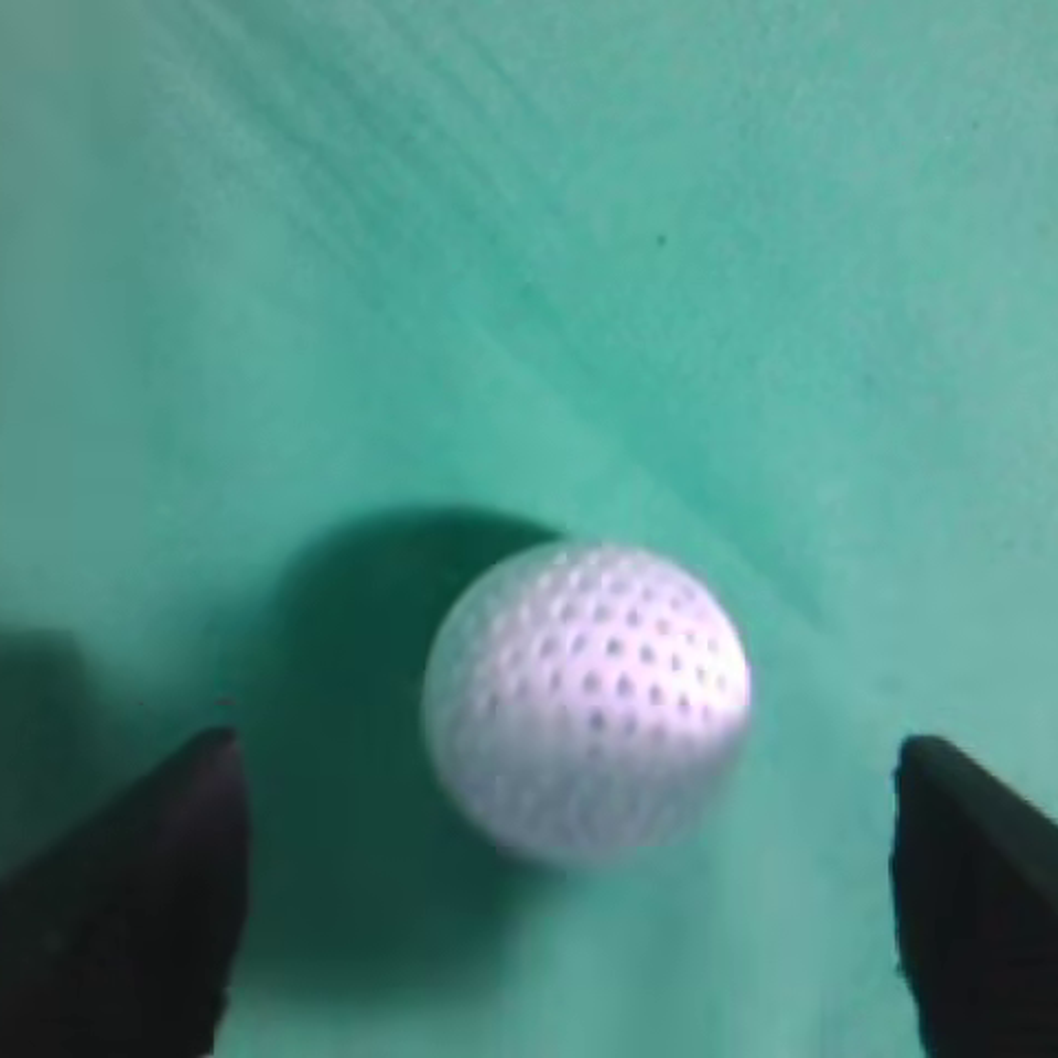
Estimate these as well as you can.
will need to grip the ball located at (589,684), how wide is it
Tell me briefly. Roughly 4.3 centimetres.
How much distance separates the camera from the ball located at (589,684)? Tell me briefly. Roughly 13.3 centimetres from the viewpoint.
